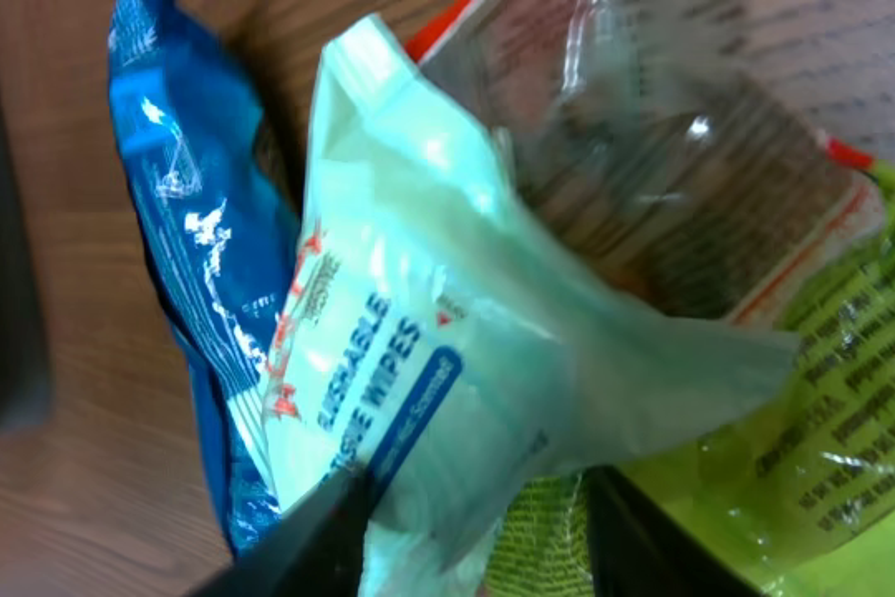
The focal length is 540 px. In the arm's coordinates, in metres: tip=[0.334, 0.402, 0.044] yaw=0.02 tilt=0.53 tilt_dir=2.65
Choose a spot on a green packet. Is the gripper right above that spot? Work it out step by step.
Green packet: pixel (842, 495)
Spot straight below the gripper: (474, 493)
Offset right in the picture: about 0.058 m
Offset up in the picture: about 0.000 m
Picture right, in the arm's axes = (cos(yaw), sin(yaw)) = (cos(0.02), sin(0.02)) = (1.000, 0.020)
Picture up, in the arm's axes = (-sin(yaw), cos(yaw)) = (-0.020, 1.000)
Move = offset right * picture right + offset up * picture up = 0.058 * (1.000, 0.020) + 0.000 * (-0.020, 1.000) = (0.058, 0.001) m
New position = tip + move = (0.334, 0.402) + (0.058, 0.001) = (0.392, 0.403) m
Length of the move = sqrt(0.058^2 + 0.001^2) = 0.058 m
Lined up (within 0.02 m)? 0.058 >= 0.02, so no
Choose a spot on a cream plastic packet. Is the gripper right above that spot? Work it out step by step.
Cream plastic packet: pixel (474, 373)
Spot straight below the gripper: (474, 493)
Offset right in the picture: about 0.007 m
Offset up in the picture: about 0.027 m
Picture right, in the arm's axes = (cos(yaw), sin(yaw)) = (cos(0.02), sin(0.02)) = (1.000, 0.020)
Picture up, in the arm's axes = (-sin(yaw), cos(yaw)) = (-0.020, 1.000)
Move = offset right * picture right + offset up * picture up = 0.007 * (1.000, 0.020) + 0.027 * (-0.020, 1.000) = (0.006, 0.027) m
New position = tip + move = (0.334, 0.402) + (0.006, 0.027) = (0.340, 0.429) m
Length of the move = sqrt(0.006^2 + 0.027^2) = 0.028 m
Lined up (within 0.02 m)? 0.028 >= 0.02, so no
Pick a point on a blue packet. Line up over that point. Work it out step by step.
Blue packet: pixel (194, 140)
Spot straight below the gripper: (474, 493)
Offset right in the picture: about -0.096 m
Offset up in the picture: about 0.067 m
Picture right, in the arm's axes = (cos(yaw), sin(yaw)) = (cos(0.02), sin(0.02)) = (1.000, 0.020)
Picture up, in the arm's axes = (-sin(yaw), cos(yaw)) = (-0.020, 1.000)
Move = offset right * picture right + offset up * picture up = -0.096 * (1.000, 0.020) + 0.067 * (-0.020, 1.000) = (-0.097, 0.065) m
New position = tip + move = (0.334, 0.402) + (-0.097, 0.065) = (0.237, 0.467) m
Length of the move = sqrt((-0.097)^2 + 0.065^2) = 0.117 m
Lined up to begin with (within 0.02 m)? 0.117 >= 0.02, so no
